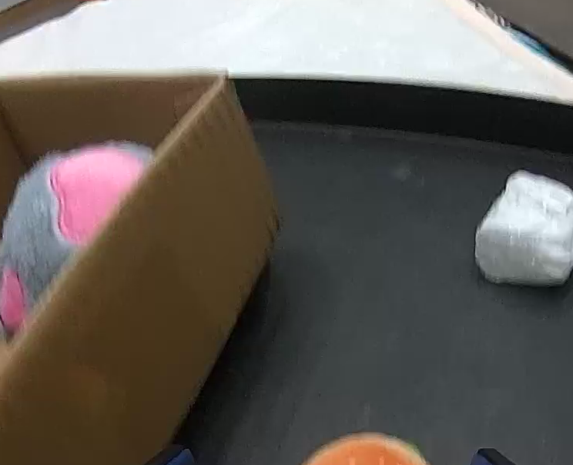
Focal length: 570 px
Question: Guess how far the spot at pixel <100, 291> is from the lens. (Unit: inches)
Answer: 6.2 inches

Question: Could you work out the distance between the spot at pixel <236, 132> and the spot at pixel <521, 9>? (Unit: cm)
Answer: 44.0 centimeters

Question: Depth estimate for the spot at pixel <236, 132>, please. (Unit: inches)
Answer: 8.4 inches

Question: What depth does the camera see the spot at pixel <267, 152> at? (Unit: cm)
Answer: 34.0 centimeters

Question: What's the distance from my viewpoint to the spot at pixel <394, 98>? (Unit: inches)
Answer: 12.3 inches

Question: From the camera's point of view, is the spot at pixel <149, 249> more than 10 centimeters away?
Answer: Yes

